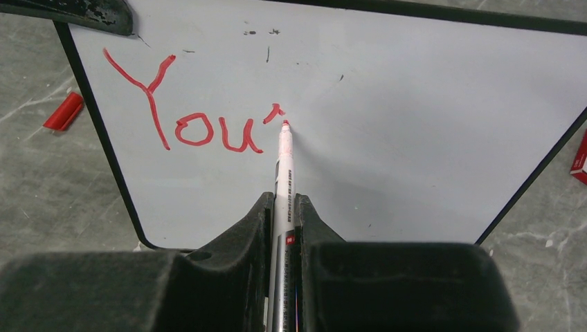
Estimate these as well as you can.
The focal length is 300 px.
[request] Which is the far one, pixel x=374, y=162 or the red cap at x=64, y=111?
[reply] the red cap at x=64, y=111
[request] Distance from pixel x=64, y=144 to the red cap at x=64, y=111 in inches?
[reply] 1.2 inches
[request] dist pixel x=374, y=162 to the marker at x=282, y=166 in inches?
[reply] 3.2 inches
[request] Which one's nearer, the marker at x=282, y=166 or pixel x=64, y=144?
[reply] the marker at x=282, y=166
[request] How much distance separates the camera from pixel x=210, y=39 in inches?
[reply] 5.9 inches
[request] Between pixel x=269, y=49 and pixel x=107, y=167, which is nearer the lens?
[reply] pixel x=269, y=49
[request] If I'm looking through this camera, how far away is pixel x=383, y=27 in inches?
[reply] 5.9 inches
